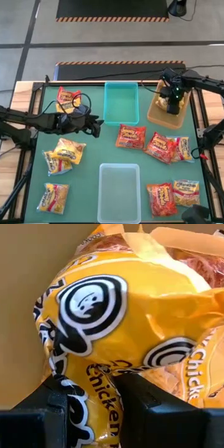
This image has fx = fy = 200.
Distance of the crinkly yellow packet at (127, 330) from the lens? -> 6.6 centimetres
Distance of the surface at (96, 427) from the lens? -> 7.5 centimetres
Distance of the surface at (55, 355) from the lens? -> 7.0 centimetres
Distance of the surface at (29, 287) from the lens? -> 13.0 centimetres
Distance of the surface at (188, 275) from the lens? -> 7.1 centimetres
